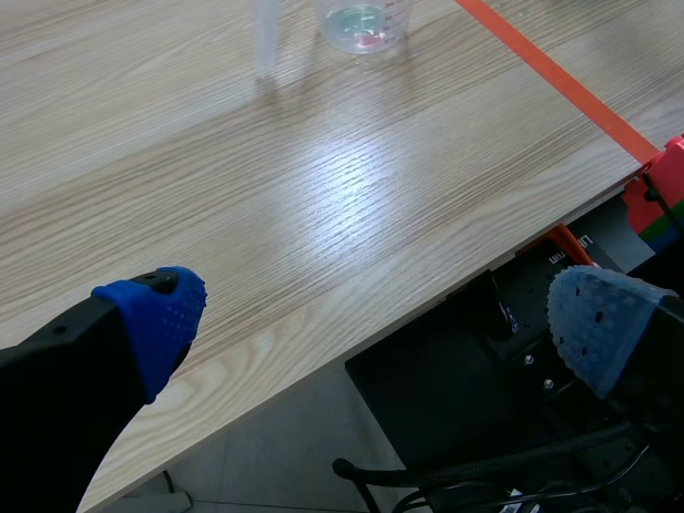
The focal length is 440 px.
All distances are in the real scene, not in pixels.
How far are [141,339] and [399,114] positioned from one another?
27.9 cm

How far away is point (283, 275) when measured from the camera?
27.0 centimetres

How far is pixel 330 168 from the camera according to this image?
30.5 cm

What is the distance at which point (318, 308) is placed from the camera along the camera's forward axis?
0.855ft

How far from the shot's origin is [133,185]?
301 millimetres

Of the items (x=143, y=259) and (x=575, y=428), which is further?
(x=575, y=428)

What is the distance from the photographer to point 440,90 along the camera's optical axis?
337 mm

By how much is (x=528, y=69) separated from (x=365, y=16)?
0.135 m

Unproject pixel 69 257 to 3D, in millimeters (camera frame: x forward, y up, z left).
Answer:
(278, -1, 175)

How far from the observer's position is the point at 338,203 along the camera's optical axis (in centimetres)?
29.3

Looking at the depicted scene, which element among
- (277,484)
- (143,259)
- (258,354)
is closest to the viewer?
(258,354)

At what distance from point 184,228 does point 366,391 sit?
0.283 metres

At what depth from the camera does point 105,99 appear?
1.107ft

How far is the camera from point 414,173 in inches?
11.94

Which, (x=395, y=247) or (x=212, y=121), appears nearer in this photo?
(x=395, y=247)

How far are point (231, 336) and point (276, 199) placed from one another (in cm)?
9.6

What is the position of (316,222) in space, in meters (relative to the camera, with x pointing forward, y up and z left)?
(0.287, 0.022, 0.017)

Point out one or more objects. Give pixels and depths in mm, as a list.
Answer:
- wooden table (318, 194): 296 mm
